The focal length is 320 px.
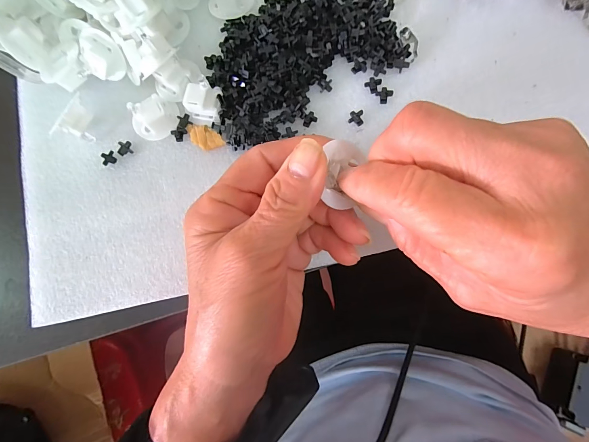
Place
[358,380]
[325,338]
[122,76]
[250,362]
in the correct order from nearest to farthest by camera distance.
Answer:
[250,362]
[122,76]
[358,380]
[325,338]

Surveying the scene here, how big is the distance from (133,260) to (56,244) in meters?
0.055

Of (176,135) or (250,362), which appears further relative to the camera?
(176,135)

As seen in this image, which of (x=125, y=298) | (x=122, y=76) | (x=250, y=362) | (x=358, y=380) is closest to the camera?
(x=250, y=362)

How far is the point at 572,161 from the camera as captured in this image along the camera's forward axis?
0.098m

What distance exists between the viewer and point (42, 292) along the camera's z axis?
0.685 feet

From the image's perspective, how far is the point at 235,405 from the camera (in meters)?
0.152

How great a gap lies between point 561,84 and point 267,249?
22.0 centimetres

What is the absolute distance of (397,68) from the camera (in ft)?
0.702

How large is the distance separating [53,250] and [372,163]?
0.702ft

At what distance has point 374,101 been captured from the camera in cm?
21.3

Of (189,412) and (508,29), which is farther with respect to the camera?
(508,29)

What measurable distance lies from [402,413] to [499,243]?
20.6cm

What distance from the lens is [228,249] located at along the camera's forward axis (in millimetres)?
135

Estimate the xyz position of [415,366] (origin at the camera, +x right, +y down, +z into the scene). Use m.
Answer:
(0.105, 0.126, 0.282)

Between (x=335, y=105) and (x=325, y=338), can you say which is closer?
(x=335, y=105)

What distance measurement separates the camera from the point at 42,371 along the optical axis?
1.311 feet

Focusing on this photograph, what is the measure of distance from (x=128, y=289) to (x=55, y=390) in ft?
1.085

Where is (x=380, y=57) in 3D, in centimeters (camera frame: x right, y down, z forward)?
(5.7, -10.8, 21.1)

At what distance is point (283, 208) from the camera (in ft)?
0.449

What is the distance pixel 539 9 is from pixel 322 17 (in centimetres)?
14.5

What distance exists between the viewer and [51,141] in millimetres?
224

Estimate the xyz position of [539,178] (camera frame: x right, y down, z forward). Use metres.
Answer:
(0.075, -0.013, 0.099)
